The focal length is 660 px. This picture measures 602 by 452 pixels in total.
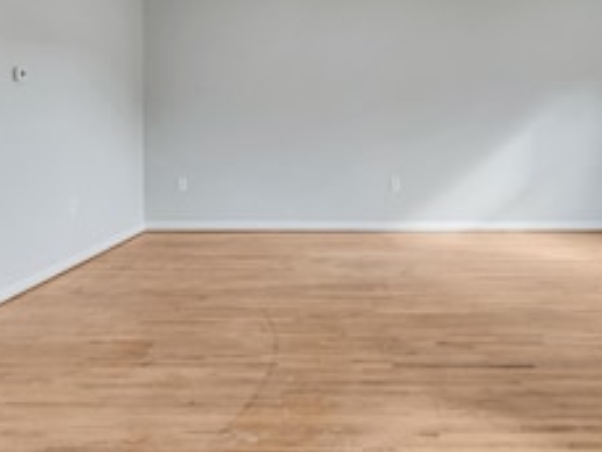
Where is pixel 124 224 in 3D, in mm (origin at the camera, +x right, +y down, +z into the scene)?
(-1431, -89, 6001)

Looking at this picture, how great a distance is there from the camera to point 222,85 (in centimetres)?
600

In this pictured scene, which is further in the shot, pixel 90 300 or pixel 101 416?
pixel 90 300

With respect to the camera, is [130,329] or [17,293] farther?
[17,293]

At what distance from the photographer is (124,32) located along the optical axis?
566 centimetres

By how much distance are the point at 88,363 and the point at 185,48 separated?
11.2 ft

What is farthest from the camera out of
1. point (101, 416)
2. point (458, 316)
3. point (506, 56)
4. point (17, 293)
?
point (506, 56)

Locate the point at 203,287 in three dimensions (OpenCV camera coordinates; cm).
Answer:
(-58, 34, 456)

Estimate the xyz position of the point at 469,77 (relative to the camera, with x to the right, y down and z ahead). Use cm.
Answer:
(153, -135, 560)

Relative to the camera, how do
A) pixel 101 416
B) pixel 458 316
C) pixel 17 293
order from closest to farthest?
pixel 101 416 → pixel 458 316 → pixel 17 293

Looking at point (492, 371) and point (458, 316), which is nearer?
point (492, 371)

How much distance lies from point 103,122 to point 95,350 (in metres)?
2.45

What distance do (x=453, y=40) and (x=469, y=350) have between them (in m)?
3.25

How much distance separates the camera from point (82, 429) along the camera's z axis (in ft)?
9.10

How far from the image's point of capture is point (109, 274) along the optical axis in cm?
496

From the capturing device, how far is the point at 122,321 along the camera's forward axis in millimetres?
3959

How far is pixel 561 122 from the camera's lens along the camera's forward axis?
18.2ft

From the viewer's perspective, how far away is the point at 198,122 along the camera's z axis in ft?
20.0

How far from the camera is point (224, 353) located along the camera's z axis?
343 cm

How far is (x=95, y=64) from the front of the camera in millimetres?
5223

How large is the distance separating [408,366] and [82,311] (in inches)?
79.1

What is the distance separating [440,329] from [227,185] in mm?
3102

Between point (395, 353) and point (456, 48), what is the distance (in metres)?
3.28
